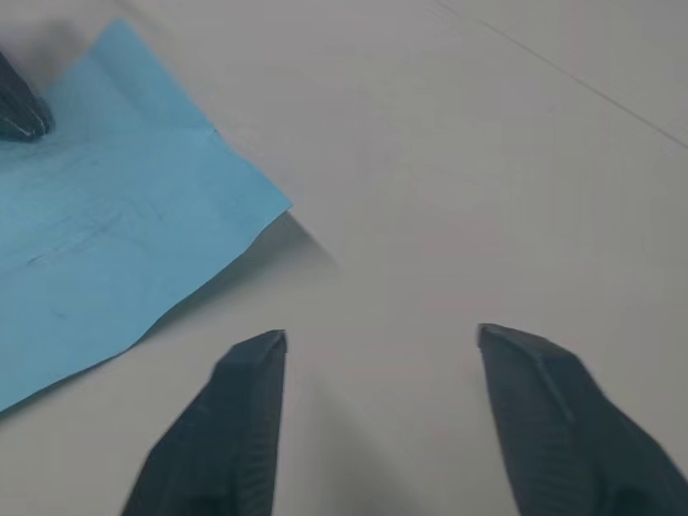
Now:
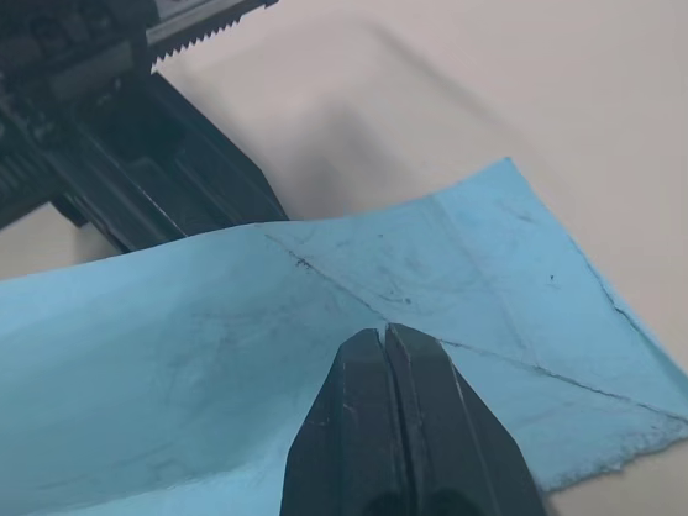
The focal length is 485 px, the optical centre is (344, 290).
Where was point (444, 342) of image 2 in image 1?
[154, 101]
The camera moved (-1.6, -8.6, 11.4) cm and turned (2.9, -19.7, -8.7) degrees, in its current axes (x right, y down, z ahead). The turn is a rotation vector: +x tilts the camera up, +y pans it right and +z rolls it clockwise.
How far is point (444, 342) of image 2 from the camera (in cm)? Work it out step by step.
In image 1: (154, 101)
Lens distortion: small
Without the rotation = (154, 101) rotated by (-2.9, 19.7, 8.7) degrees = (357, 127)
Shift in y = 127 − 342 = -215 px
Pixels from centre = 127 − 290 = -163 px
Depth = (focal length × move down − pixels from centre × move ahead) / shift = (485 × (-8.6) − (-163) × 11.4) / (-215) = (-4171 − (-1858.2)) / (-215) = -2312.8 / (-215) = 10.8 cm
